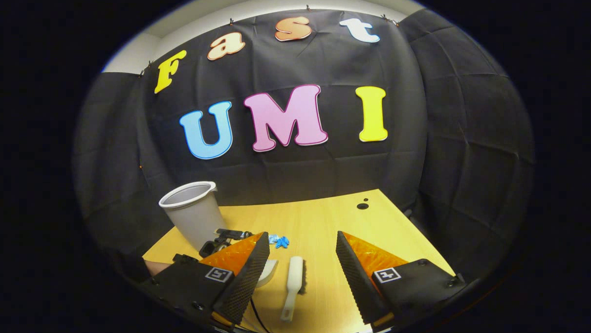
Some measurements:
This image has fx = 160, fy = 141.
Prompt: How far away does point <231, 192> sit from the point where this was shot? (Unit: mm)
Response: 752 mm

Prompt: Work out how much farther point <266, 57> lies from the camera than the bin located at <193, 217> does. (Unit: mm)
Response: 179 mm

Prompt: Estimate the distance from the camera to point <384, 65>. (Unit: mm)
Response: 538 mm

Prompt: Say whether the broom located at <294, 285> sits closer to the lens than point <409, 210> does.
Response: yes

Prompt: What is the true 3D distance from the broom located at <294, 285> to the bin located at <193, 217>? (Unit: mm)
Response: 354 mm

